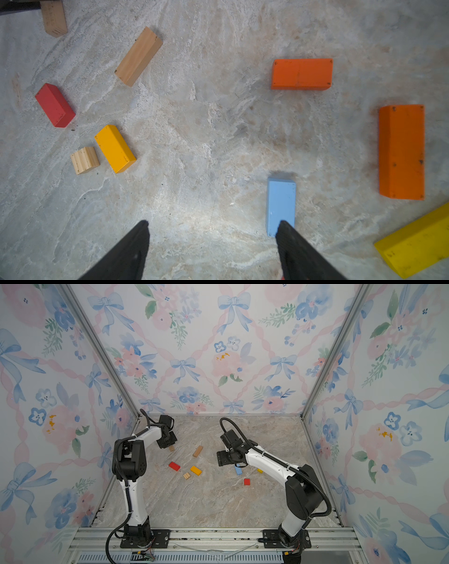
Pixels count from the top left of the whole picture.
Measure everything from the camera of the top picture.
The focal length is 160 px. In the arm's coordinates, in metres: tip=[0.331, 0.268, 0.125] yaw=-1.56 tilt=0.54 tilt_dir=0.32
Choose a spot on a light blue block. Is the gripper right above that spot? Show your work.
Light blue block: at (281, 200)
Spot straight below the gripper: (231, 185)
Offset right in the picture ≈ 0.061 m
Offset up in the picture ≈ -0.011 m
Picture right, in the arm's axes = (cos(yaw), sin(yaw)) = (cos(-1.56), sin(-1.56)) = (0.011, -1.000)
Picture up, in the arm's axes = (-sin(yaw), cos(yaw)) = (1.000, 0.011)
Move = offset right · picture right + offset up · picture up = 0.061 · (0.011, -1.000) + (-0.011) · (1.000, 0.011) = (-0.010, -0.061) m
Target = tip + move = (0.331, 0.268) + (-0.010, -0.061) = (0.321, 0.207) m
Distance to move = √((-0.010)² + (-0.061)²) = 0.062 m
Lined up (within 0.02 m)? 0.062 ≥ 0.02, so no
